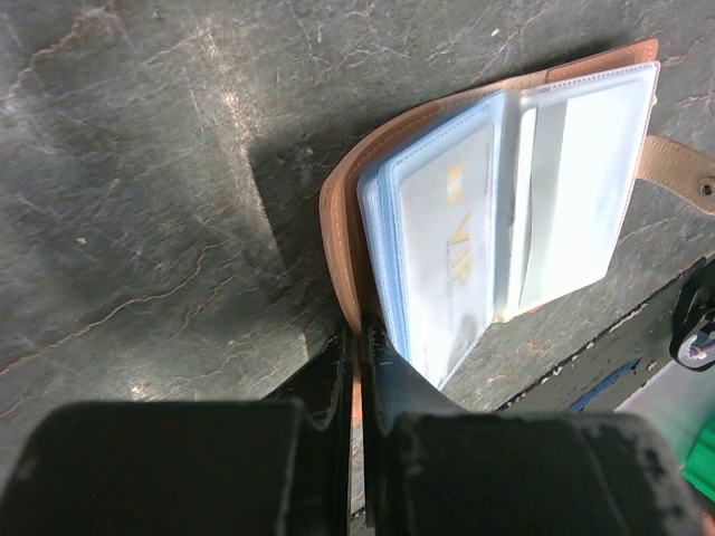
Query: So how far away from us is the spot at pixel <590, 165> in this picture?
Result: 0.164 meters
Query: What is the distance between the camera and the spot at pixel <49, 392>?
Result: 0.108 meters
Query: What's the depth of the spot at pixel <142, 151> in this frame?
Result: 0.095 meters
Query: Could you estimate how far the spot at pixel <51, 242> is from the camera?
Result: 0.094 meters
Query: Estimate the distance from the camera to the spot at pixel <310, 182>.
Result: 0.122 meters
Query: Tell me the distance from the viewpoint to the spot at pixel <623, 240>.
Result: 0.246 meters
Query: Estimate the camera's range to the spot at pixel <430, 108>.
Result: 0.131 meters
Query: How far does the spot at pixel <623, 240> sit from the spot at pixel <142, 151>?
Result: 0.247 meters
